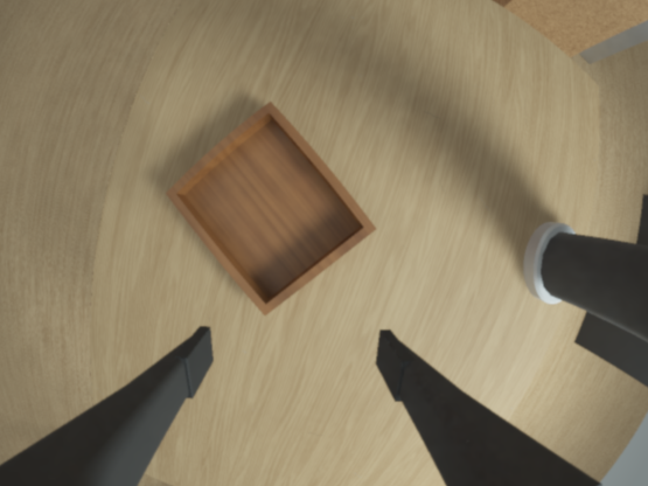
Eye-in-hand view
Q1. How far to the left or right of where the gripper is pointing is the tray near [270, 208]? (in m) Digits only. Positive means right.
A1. -0.021

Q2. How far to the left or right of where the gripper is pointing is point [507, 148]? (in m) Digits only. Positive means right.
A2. 0.215

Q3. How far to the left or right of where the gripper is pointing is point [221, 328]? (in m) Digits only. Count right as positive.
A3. -0.071

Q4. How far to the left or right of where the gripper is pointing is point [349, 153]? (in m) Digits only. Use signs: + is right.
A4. 0.046

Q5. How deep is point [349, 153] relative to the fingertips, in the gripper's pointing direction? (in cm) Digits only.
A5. 11.3

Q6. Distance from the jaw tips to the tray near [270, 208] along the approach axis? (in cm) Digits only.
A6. 11.3

